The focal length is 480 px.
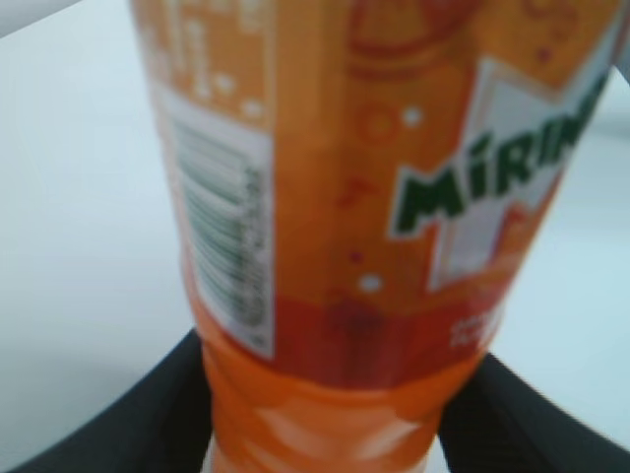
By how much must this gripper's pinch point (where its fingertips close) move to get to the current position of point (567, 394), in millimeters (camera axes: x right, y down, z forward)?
(78, 20, 36)

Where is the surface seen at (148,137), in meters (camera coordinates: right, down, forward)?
(-0.089, -0.044, 0.259)

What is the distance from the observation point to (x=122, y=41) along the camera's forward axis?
0.343 m

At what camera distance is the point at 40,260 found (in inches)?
7.57

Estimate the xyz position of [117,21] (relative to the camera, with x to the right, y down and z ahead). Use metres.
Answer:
(-0.150, -0.151, 0.371)

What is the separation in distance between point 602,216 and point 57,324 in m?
0.228

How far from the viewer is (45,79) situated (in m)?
0.301

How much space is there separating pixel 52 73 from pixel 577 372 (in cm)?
32.3

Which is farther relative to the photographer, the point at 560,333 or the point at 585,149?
the point at 585,149

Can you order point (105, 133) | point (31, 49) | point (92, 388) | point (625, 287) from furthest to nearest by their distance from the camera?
point (31, 49) → point (105, 133) → point (625, 287) → point (92, 388)

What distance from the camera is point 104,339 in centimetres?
16.6

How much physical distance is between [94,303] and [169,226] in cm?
4.5

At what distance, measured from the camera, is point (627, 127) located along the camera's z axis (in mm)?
276

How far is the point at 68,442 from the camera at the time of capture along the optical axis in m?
0.074

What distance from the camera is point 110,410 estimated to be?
0.272ft

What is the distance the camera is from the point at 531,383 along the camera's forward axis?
0.519 ft

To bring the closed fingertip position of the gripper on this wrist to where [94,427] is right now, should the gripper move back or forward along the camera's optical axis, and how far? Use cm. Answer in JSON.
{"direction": "back", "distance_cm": 4.2}

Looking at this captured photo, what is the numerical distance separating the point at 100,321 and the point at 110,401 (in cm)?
3.2

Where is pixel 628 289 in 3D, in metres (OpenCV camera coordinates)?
(0.121, 0.027, 0.189)

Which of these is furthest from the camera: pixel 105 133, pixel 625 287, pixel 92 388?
pixel 105 133

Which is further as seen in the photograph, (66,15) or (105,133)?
(66,15)

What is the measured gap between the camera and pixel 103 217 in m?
0.211

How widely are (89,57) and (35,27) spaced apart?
0.242 feet

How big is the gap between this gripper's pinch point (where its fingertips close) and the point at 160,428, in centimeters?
4.9

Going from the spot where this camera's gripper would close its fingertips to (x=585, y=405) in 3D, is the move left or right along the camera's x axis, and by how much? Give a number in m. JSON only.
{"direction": "right", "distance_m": 0.082}

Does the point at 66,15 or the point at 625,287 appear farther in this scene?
the point at 66,15

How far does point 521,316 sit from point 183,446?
13.3cm
